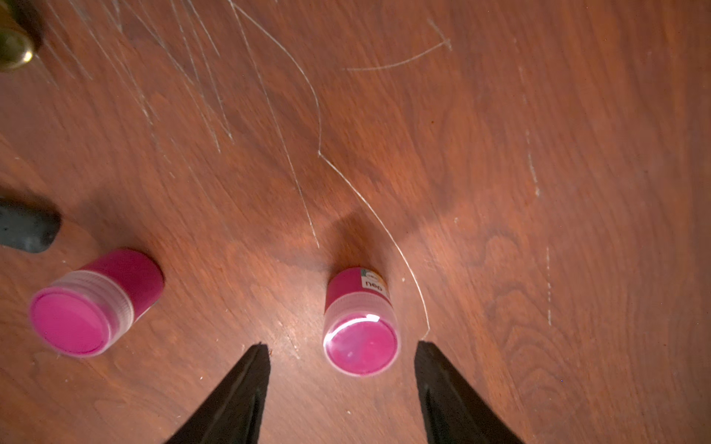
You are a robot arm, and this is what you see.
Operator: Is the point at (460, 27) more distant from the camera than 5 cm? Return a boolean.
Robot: True
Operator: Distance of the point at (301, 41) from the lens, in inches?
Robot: 3.9 in
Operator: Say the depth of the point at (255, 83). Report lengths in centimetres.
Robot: 10.4 cm
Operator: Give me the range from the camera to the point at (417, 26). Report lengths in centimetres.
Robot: 9.8 cm
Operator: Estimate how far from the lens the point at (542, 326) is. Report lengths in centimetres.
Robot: 14.3 cm
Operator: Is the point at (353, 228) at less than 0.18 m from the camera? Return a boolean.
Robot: True
